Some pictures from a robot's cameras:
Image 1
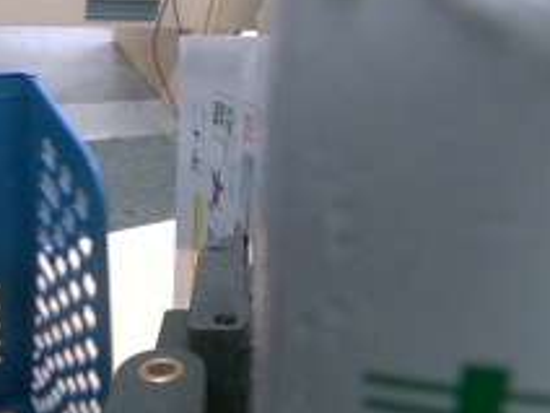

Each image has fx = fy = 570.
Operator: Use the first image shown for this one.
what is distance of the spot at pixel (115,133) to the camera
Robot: about 178.0 cm
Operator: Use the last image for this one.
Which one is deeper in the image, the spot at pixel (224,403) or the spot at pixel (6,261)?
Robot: the spot at pixel (6,261)
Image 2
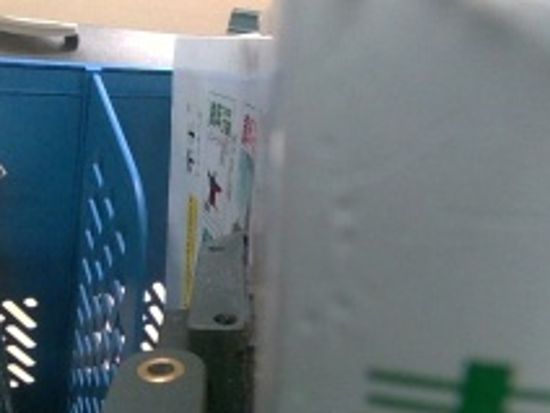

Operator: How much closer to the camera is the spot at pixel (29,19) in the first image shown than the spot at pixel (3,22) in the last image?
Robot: 31.2 cm
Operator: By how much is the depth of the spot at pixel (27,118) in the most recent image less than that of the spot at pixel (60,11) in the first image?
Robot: 129.2 cm
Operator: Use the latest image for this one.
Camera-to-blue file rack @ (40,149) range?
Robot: about 23.1 cm
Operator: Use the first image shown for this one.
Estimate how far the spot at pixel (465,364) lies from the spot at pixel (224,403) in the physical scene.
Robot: about 4.9 cm
